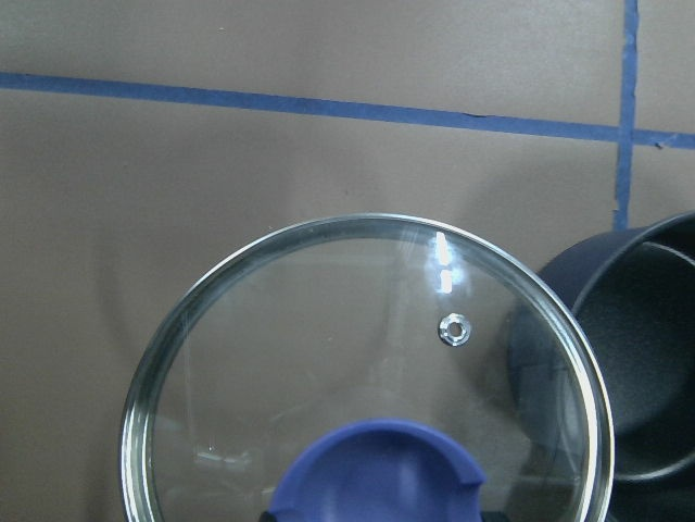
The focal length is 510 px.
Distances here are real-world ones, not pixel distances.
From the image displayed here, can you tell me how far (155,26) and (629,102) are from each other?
303mm

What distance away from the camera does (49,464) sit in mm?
310

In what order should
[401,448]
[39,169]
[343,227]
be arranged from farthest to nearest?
[39,169], [343,227], [401,448]

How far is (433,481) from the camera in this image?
139mm

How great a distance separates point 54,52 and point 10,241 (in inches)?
4.73

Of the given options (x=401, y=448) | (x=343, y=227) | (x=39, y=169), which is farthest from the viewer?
(x=39, y=169)

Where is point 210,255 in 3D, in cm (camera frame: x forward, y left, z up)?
(31.4, 8.6, 0.6)

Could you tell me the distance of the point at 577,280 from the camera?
0.819ft

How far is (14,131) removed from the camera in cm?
31.1

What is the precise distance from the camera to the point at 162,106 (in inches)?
12.33

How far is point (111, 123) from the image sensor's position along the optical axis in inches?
12.30

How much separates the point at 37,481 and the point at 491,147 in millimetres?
351

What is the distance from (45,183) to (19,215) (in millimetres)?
26

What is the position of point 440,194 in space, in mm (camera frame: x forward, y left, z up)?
(319, -58, 44)

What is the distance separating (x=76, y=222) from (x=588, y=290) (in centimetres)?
29.1

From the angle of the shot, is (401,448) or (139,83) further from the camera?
(139,83)

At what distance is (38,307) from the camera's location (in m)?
0.311

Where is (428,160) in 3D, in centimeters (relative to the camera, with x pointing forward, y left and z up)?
(31.9, -5.1, 6.5)

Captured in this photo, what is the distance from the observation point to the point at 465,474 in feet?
0.452

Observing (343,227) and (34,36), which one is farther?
(34,36)

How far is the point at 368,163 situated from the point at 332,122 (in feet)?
0.112

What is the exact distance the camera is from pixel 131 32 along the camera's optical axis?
0.313 meters

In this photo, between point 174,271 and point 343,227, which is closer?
point 343,227
